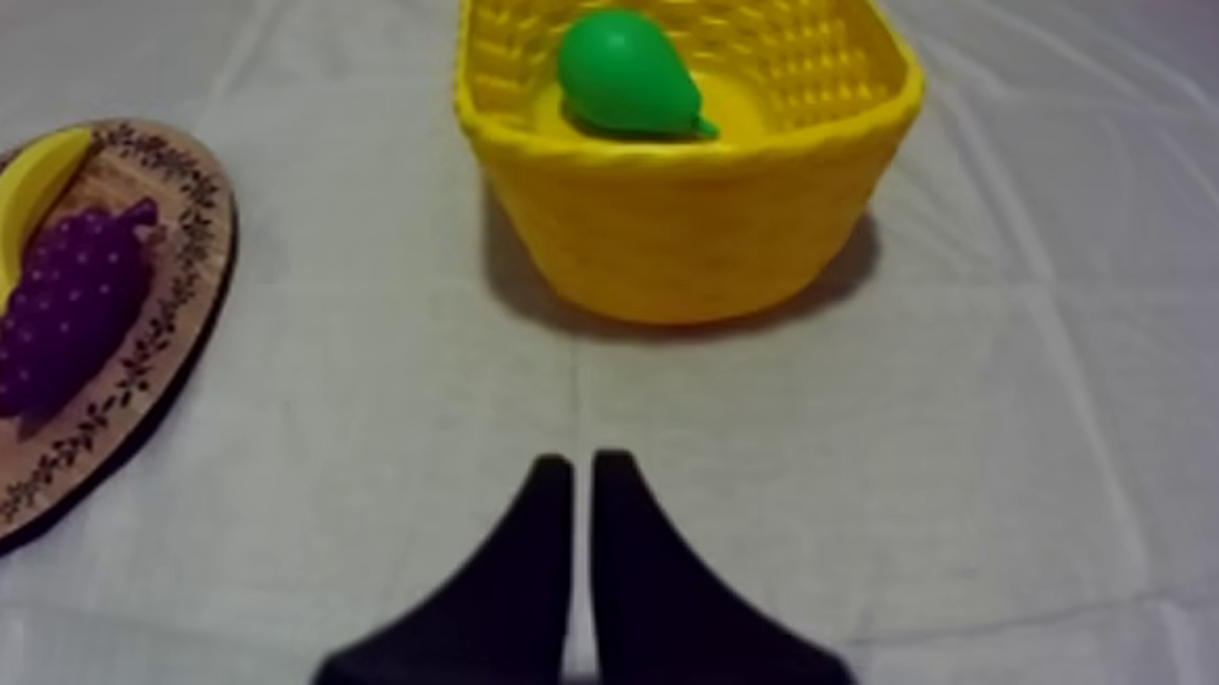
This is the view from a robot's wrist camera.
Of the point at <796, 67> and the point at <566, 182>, the point at <796, 67> is lower.
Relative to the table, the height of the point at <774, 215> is seven centimetres.
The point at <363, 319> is zero centimetres above the table.
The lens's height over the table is twenty-six centimetres.
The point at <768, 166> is ten centimetres above the table.
